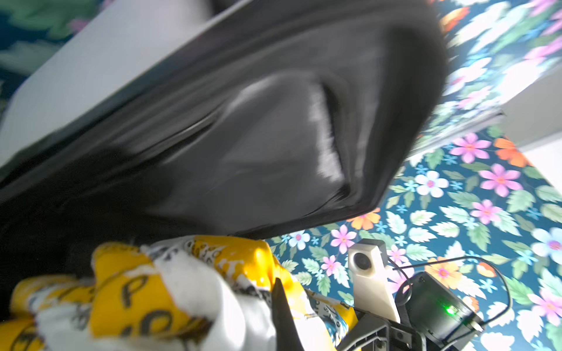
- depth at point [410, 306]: 0.264 m
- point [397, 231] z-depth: 0.689 m
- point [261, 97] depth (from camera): 0.100 m
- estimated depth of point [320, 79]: 0.094 m
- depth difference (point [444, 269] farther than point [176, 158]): 0.485 m
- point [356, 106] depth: 0.110 m
